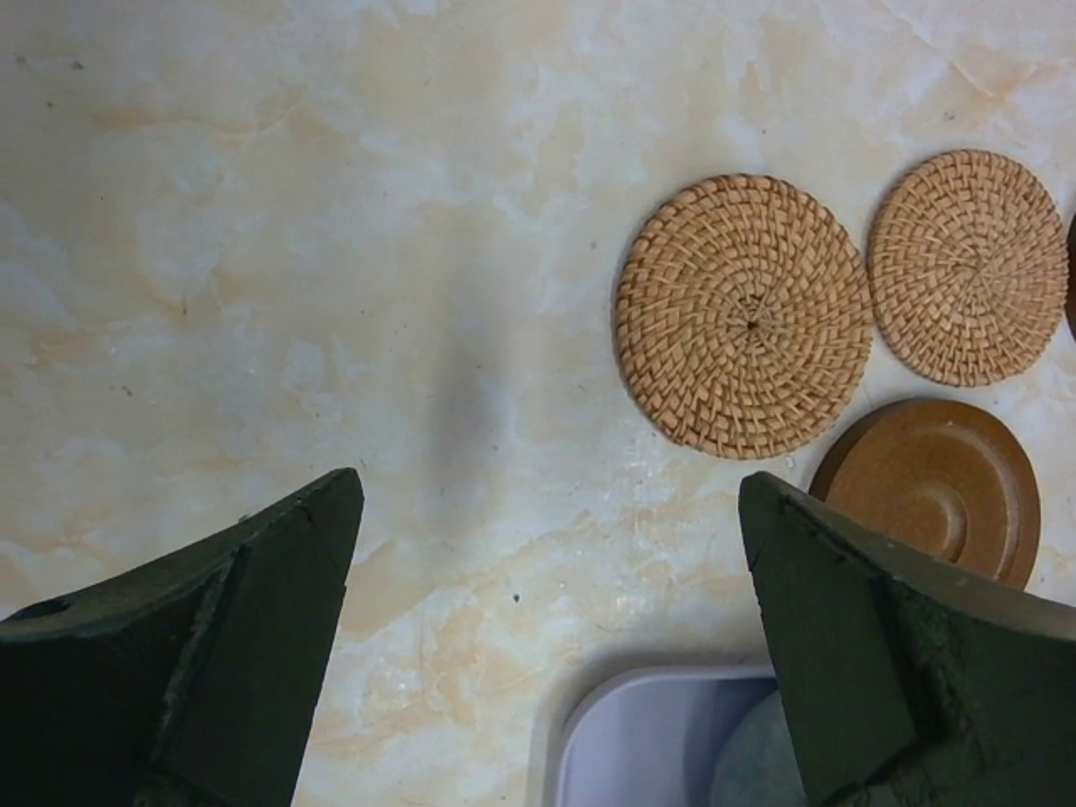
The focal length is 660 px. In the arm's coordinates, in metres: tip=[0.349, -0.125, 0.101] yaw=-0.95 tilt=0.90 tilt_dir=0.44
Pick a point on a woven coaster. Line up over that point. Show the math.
Woven coaster: pixel (742, 295)
Spot straight below the gripper: (499, 461)
Offset right in the image ≈ 0.090 m
Offset up in the image ≈ 0.061 m
Image right, in the arm's axes = (cos(yaw), sin(yaw)) = (cos(-0.95), sin(-0.95)) = (0.582, -0.813)
Image up, in the arm's axes = (-sin(yaw), cos(yaw)) = (0.813, 0.582)
Move = offset right * image right + offset up * image up = 0.090 * (0.582, -0.813) + 0.061 * (0.813, 0.582) = (0.102, -0.038) m
Target = tip + move = (0.349, -0.125) + (0.102, -0.038) = (0.451, -0.163) m
Length of the move = sqrt(0.102^2 + (-0.038)^2) = 0.109 m
Lined up already (within 0.02 m)? 0.109 >= 0.02, so no
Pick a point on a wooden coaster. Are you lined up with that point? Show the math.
Wooden coaster: pixel (928, 471)
Spot straight below the gripper: (499, 461)
Offset right in the image ≈ 0.175 m
Offset up in the image ≈ -0.007 m
Image right, in the arm's axes = (cos(yaw), sin(yaw)) = (cos(-0.95), sin(-0.95)) = (0.582, -0.813)
Image up, in the arm's axes = (-sin(yaw), cos(yaw)) = (0.813, 0.582)
Move = offset right * image right + offset up * image up = 0.175 * (0.582, -0.813) + (-0.007) * (0.813, 0.582) = (0.096, -0.146) m
Target = tip + move = (0.349, -0.125) + (0.096, -0.146) = (0.445, -0.271) m
Length of the move = sqrt(0.096^2 + (-0.146)^2) = 0.175 m
Lined up (within 0.02 m)? 0.175 >= 0.02, so no
